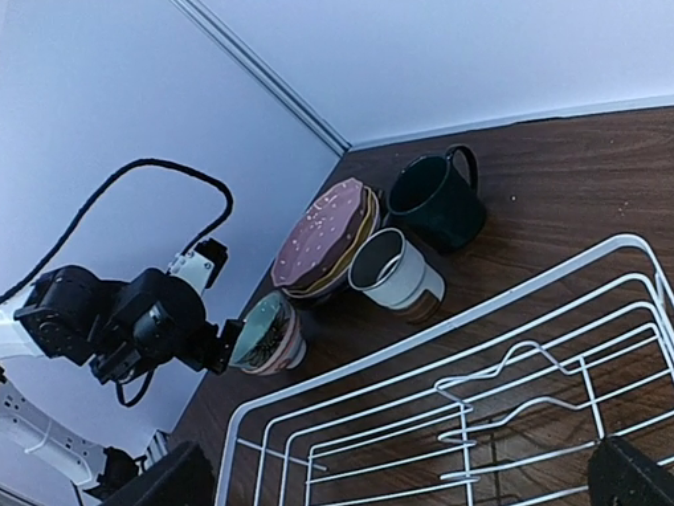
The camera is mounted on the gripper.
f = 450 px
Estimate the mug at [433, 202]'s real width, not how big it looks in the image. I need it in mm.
Approx. 100 millimetres.
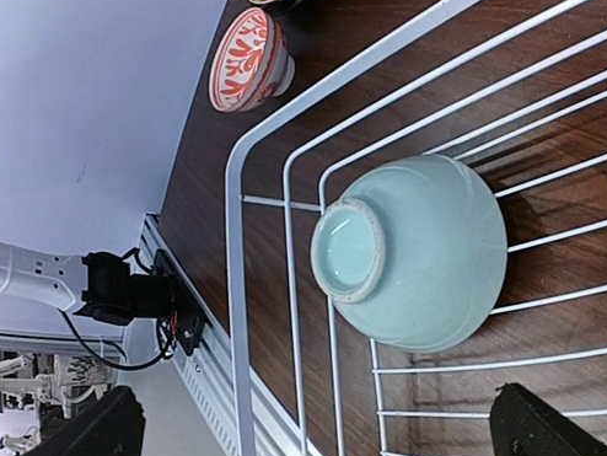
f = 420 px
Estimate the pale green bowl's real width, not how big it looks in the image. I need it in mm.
Approx. 103 millimetres.
